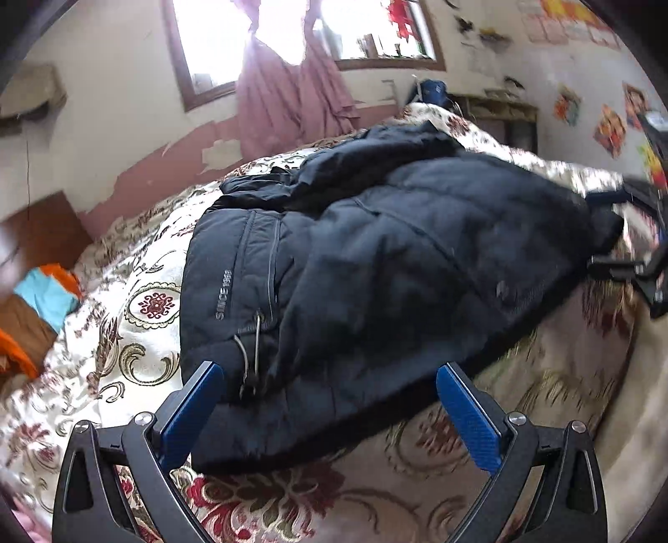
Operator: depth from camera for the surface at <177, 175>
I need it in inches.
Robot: 44.7 inches.
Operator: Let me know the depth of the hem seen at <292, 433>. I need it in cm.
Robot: 12.5 centimetres.
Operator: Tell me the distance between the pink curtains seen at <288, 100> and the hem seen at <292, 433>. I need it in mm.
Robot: 1458 millimetres.
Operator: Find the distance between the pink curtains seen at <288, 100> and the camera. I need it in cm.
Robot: 108.1 centimetres.
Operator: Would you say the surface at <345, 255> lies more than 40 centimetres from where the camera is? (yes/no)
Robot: No.
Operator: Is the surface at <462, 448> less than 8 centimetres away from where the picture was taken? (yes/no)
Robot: No.
